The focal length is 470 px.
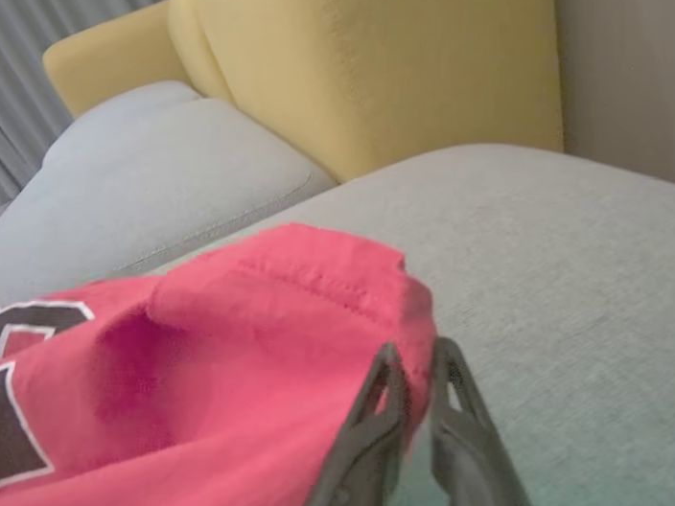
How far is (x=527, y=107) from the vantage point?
612mm

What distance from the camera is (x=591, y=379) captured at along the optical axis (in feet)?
0.546

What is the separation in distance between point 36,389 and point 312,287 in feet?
0.339

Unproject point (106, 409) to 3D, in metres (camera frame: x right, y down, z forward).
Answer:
(-0.075, 0.051, 0.161)

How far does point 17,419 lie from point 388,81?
487mm

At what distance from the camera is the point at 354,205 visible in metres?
0.392

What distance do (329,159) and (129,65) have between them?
2280 millimetres

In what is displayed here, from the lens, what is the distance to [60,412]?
6.40 inches

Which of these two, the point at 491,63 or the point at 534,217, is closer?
the point at 534,217

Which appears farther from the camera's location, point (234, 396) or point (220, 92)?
point (220, 92)

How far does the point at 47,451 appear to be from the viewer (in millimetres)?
166

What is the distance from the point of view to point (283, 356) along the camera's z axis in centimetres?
13.7

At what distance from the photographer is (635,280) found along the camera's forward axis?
0.674 feet

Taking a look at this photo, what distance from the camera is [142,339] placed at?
163mm

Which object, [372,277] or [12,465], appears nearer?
[372,277]

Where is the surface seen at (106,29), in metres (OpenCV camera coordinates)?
(-1.083, -1.057, 2.570)

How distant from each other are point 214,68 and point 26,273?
1.165 meters
